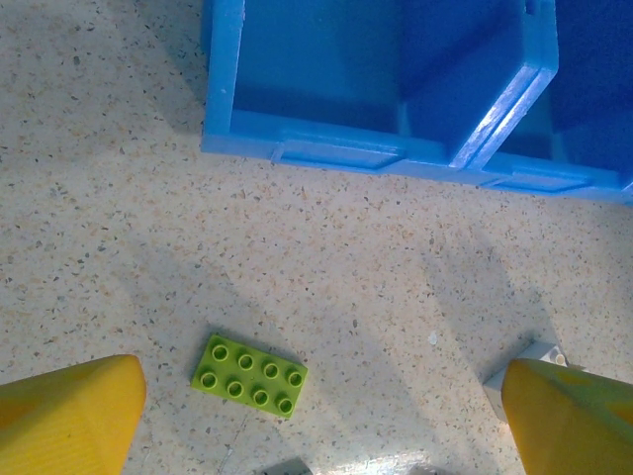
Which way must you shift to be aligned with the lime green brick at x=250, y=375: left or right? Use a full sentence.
The lime green brick at x=250, y=375 lies to the gripper's left.

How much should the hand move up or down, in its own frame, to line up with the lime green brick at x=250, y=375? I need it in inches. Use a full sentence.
For the arm to point straight at the lime green brick at x=250, y=375, its up/down shift in gripper coordinates is 4.0 inches down.

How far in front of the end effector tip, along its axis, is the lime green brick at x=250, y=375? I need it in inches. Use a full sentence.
To be level with the lime green brick at x=250, y=375, the gripper must still advance 3.8 inches.

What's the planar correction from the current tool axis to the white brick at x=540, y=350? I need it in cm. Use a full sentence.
The alignment correction needed for the white brick at x=540, y=350 in the gripper's frame is 16.9 centimetres right and 13.9 centimetres down.

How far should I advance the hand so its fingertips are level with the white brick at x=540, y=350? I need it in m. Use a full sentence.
Measured along the approach axis, the fingertips are short of the white brick at x=540, y=350 by 0.158 metres.

